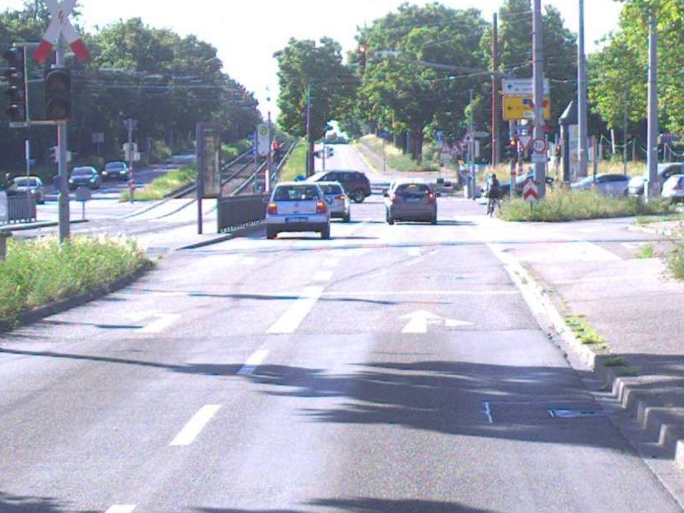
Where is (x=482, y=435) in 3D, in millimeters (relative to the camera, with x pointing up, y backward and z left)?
(-1069, -17450, -843)

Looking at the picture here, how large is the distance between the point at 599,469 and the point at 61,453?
10.2ft

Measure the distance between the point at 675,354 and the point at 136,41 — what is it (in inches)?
784

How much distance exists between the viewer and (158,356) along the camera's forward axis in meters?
24.8

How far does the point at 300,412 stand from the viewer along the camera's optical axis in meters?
19.1

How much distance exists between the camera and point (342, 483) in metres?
14.6

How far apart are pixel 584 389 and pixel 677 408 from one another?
2787 mm

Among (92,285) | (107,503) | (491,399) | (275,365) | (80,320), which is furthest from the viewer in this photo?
(92,285)

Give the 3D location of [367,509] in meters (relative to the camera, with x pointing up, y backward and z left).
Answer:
(-1.17, -13.52, -0.12)

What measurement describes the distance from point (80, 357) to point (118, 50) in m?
17.1

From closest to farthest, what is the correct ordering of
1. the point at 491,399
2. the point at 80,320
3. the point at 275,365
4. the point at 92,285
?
the point at 491,399 < the point at 275,365 < the point at 80,320 < the point at 92,285

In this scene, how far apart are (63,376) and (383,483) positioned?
26.6 feet

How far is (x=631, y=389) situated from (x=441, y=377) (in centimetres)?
177

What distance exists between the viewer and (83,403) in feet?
64.7

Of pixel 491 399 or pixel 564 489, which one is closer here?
pixel 564 489

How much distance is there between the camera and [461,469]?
50.8 feet

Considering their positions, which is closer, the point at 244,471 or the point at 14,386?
the point at 244,471

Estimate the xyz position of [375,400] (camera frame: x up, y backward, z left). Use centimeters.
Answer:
(-98, -1985, -23)

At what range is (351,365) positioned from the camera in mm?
23861

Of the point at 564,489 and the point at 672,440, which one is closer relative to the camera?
the point at 564,489

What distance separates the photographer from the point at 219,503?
45.3 feet

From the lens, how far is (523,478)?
15010 mm

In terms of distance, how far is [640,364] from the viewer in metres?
22.0
